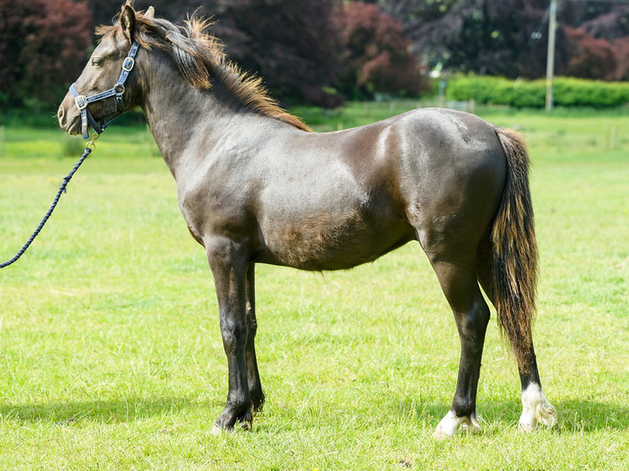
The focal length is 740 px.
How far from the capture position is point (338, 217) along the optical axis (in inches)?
172

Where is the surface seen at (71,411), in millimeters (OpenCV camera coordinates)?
(-1645, 1192, 5026)

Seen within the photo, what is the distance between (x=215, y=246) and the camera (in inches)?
179

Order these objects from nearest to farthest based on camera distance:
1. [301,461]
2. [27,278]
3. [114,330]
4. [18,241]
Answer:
[301,461] → [114,330] → [27,278] → [18,241]

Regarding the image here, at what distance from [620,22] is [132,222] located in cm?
6537

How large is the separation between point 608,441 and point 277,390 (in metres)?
2.22

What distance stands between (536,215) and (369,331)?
7891 mm

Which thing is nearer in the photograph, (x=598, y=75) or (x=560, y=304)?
(x=560, y=304)

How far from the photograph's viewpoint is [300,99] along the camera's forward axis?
40749 mm

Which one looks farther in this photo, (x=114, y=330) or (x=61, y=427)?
(x=114, y=330)

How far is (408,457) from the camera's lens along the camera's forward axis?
4.17 metres

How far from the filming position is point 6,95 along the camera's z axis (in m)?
37.0

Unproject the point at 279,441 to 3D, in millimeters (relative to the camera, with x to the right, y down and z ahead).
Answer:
(-208, 1215, 4371)

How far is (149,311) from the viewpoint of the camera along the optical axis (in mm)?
7491

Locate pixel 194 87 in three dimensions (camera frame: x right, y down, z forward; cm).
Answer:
(-78, -97, 487)

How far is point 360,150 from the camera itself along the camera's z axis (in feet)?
14.4

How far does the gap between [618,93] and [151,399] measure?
56.3 metres

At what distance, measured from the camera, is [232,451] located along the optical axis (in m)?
4.27

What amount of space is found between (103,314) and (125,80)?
327 centimetres

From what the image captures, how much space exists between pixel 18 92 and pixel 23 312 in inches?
1206

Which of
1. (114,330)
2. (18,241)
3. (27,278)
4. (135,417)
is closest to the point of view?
(135,417)

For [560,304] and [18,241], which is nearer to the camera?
[560,304]

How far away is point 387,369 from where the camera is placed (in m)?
5.72
